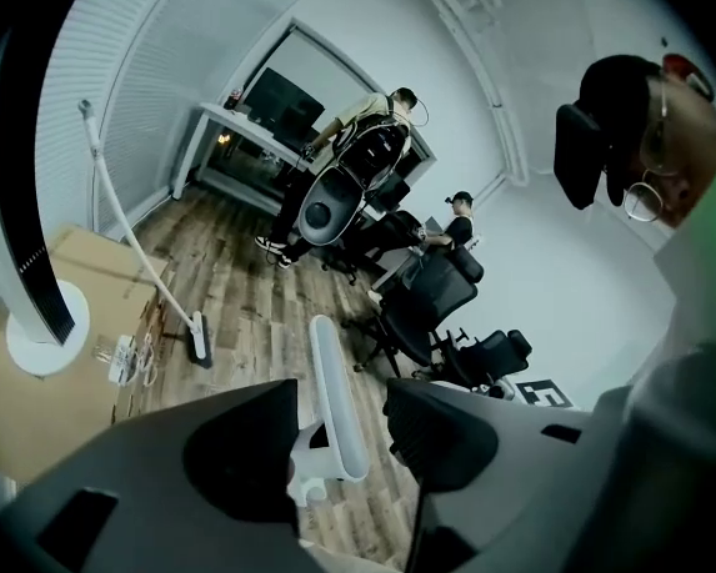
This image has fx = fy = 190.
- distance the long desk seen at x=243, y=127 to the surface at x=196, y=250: 894 mm
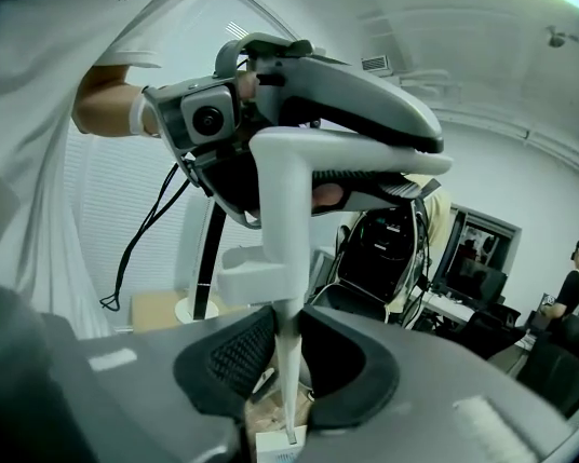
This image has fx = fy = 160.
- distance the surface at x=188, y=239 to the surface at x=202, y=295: 354 mm
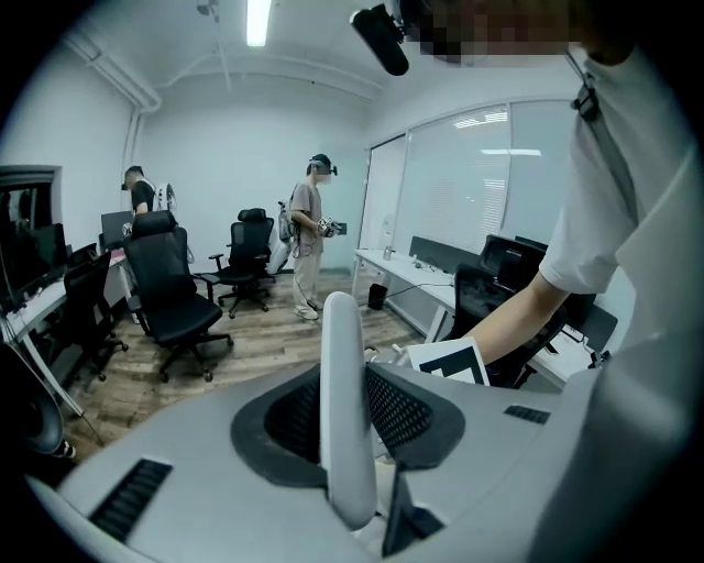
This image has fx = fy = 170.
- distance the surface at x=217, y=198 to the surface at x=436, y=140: 3085 mm
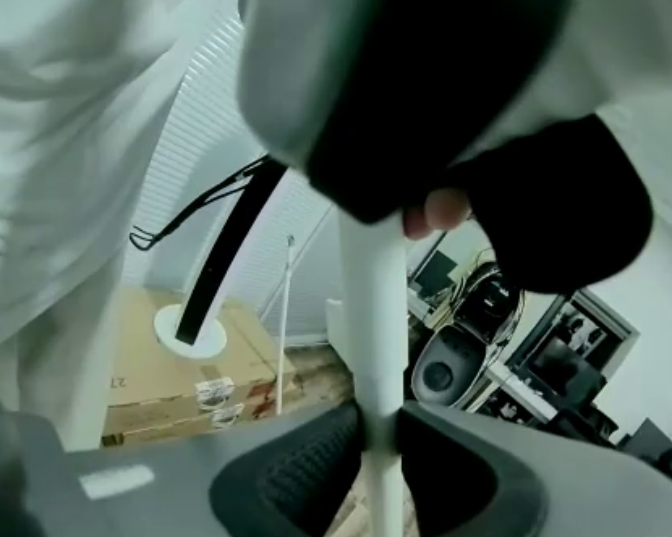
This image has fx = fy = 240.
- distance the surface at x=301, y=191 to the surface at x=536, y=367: 2186 mm
